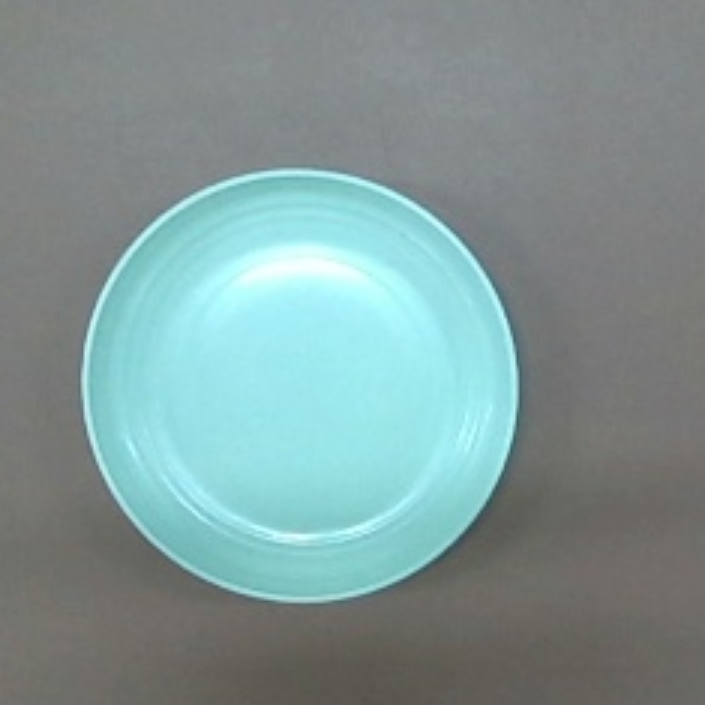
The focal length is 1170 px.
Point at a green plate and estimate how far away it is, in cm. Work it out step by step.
Position in the image: (298, 358)
Edge pixels: (146, 231), (455, 541)
Span in the image = sqrt((455 - 146)**2 + (541 - 231)**2) = 438 px
True span ~ 19.8 cm
Depth = focal length * true span / span in the image = 1170 * 19.8 / 438 = 52.9 cm
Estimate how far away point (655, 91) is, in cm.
52.9
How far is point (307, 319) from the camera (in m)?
0.541
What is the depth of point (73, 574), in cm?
56.6
